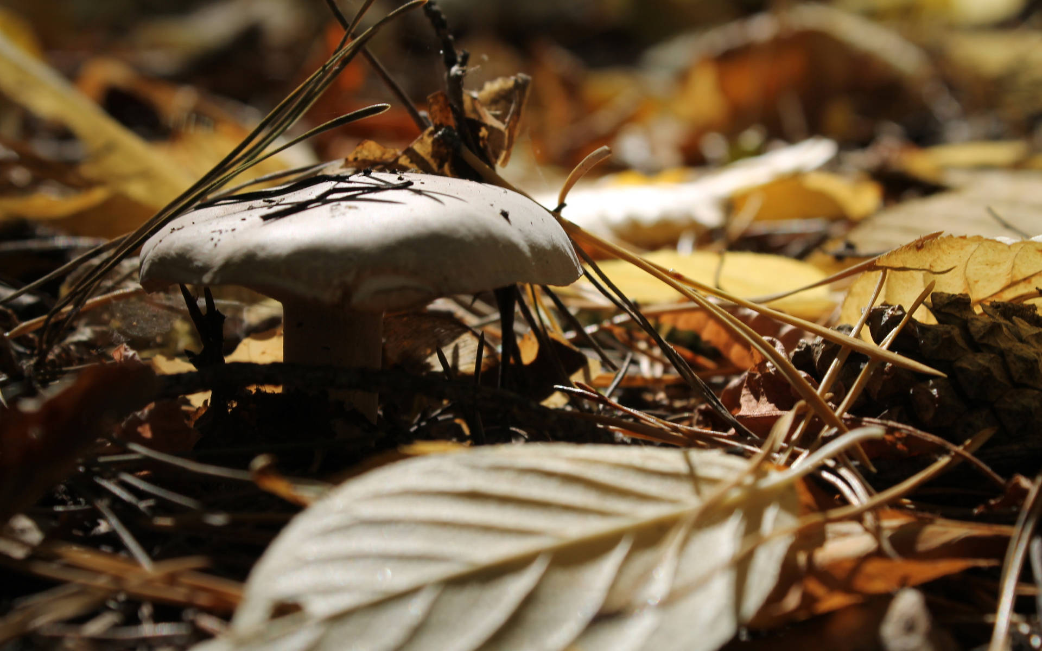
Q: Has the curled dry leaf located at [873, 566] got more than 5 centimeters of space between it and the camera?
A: yes
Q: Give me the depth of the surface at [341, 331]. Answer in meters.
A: 0.148 meters from the camera.
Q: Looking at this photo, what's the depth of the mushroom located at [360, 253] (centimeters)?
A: 11.8 centimeters, roughly.
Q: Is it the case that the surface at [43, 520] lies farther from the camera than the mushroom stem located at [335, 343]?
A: no
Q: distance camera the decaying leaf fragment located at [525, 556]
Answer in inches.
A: Somewhere near 4.2 inches.
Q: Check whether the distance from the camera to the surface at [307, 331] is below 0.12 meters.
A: no
